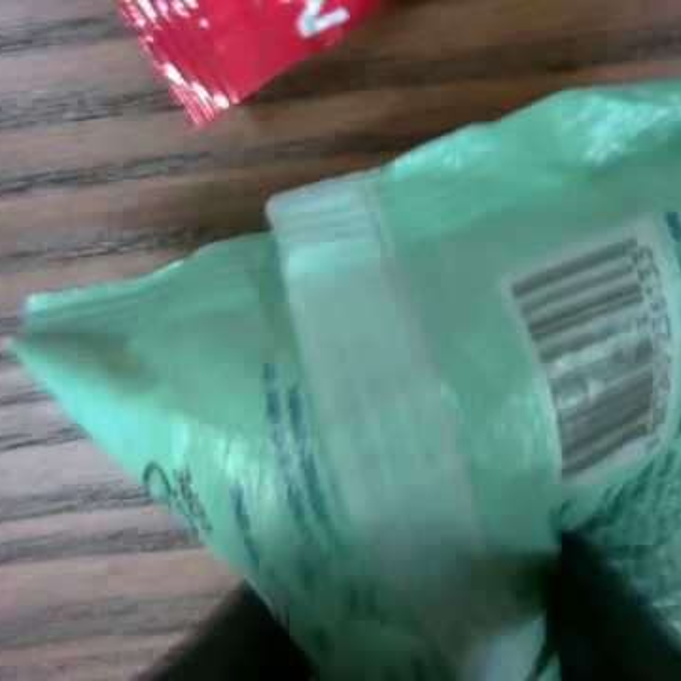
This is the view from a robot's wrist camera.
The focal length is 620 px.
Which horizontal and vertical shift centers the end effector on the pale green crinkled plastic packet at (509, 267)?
Getting the TCP in line with the pale green crinkled plastic packet at (509, 267) takes 1 centimeter to the right and 5 centimeters up.

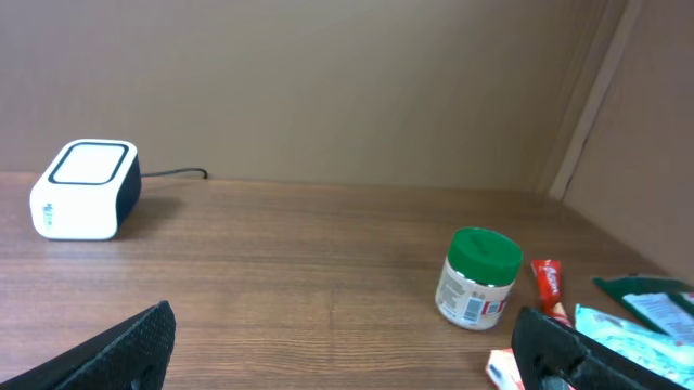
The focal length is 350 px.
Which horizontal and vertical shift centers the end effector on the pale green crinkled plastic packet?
Getting the TCP in line with the pale green crinkled plastic packet takes 29 centimeters to the right and 20 centimeters down.

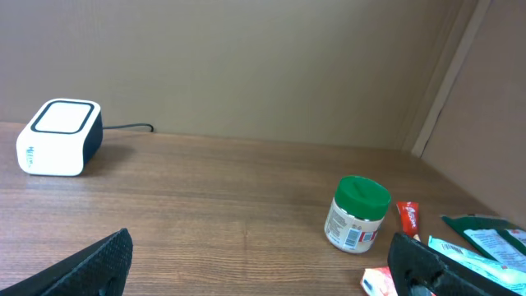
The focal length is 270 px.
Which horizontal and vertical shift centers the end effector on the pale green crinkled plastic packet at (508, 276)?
Getting the TCP in line with the pale green crinkled plastic packet at (508, 276) takes 31 centimeters to the right and 21 centimeters down.

